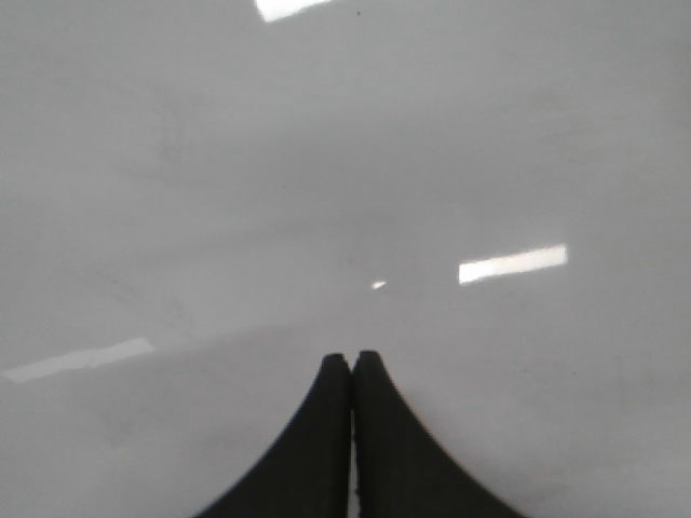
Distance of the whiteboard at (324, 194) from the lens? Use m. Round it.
0.17 m

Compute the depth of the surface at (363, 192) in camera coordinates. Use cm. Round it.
17 cm

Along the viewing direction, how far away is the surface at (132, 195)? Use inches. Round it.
7 in

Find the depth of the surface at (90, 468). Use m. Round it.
0.19 m

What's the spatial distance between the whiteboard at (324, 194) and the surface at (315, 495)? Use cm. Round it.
12 cm

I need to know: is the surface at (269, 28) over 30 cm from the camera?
no

